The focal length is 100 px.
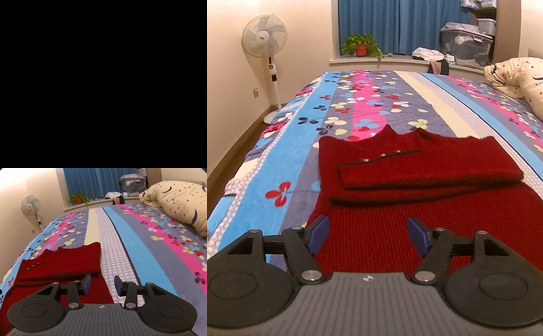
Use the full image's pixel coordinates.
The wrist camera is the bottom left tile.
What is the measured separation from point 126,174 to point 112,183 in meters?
0.51

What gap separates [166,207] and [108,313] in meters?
1.05

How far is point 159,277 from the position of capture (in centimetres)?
28.0

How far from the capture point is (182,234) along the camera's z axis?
48.0cm

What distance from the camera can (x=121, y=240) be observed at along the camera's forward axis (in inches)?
19.77

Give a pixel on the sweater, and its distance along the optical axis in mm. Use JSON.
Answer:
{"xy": [62, 263], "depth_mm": 364}

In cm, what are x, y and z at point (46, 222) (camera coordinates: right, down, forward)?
(-126.6, -72.7, 183.0)

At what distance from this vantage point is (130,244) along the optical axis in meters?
0.46

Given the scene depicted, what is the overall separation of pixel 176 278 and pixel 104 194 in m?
2.54

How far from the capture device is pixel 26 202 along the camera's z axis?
1241 millimetres

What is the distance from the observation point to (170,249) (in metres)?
0.38

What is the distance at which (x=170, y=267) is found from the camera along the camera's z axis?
298 mm

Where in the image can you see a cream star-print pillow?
(181, 204)

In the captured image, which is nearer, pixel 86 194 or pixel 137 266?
pixel 137 266

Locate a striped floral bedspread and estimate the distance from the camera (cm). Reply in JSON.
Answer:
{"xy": [155, 240], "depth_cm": 46.4}

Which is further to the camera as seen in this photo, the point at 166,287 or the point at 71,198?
the point at 71,198

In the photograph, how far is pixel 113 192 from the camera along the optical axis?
6.046ft

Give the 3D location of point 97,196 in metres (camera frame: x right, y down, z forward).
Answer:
(-0.132, -1.513, 2.226)

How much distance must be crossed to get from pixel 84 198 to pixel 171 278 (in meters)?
2.19

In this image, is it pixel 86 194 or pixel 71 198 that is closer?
pixel 71 198
